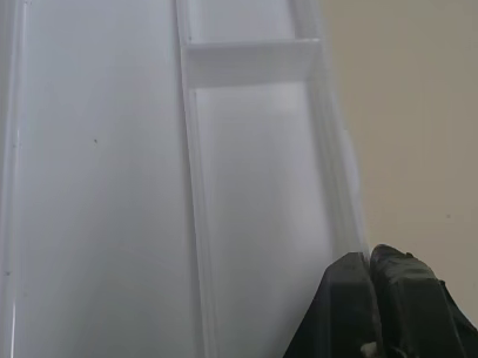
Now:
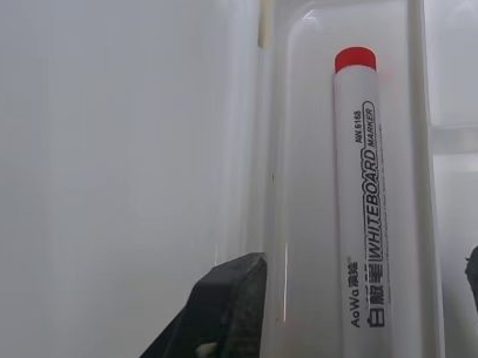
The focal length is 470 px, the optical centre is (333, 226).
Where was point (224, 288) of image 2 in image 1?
on the gripper
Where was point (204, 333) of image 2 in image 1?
on the gripper
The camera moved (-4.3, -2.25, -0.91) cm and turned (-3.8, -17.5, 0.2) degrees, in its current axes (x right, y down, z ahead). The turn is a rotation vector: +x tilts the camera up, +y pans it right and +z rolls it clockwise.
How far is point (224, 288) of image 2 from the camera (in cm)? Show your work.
Same point in image 1: it moves with the camera, so can't triangulate
Depth by eye ≈ 8.1 cm
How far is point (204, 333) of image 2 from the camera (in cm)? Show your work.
Same point in image 1: it moves with the camera, so can't triangulate
Depth by eye ≈ 7.0 cm
